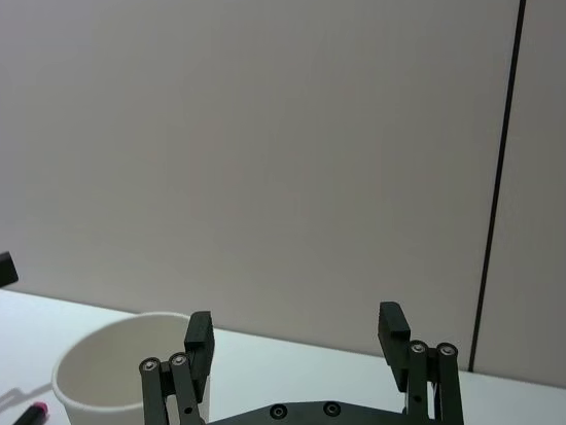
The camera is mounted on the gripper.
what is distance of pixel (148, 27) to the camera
14.6 inches

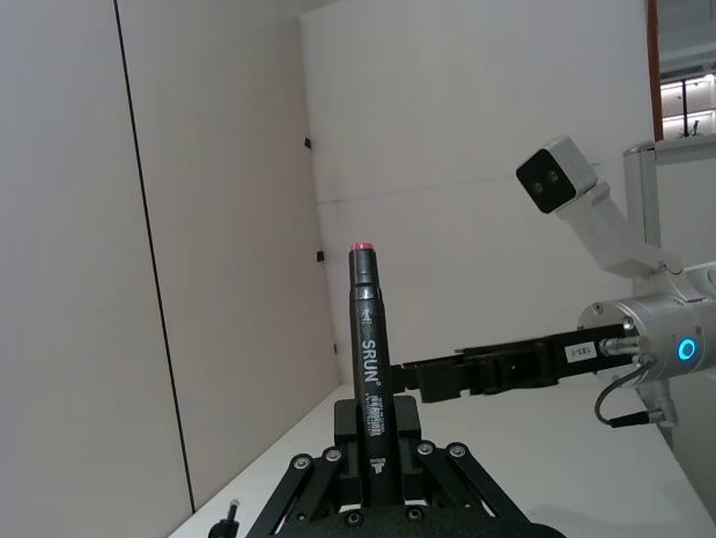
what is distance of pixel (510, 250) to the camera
29.7 inches

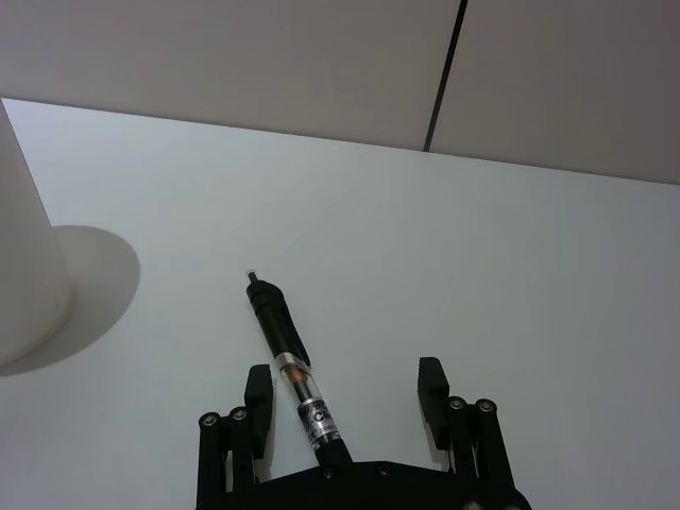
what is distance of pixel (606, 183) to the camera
12.6 inches

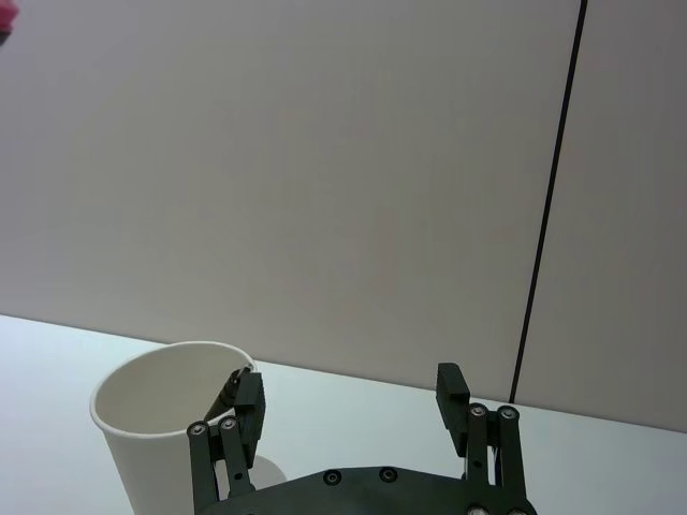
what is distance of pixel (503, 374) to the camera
15.8 inches

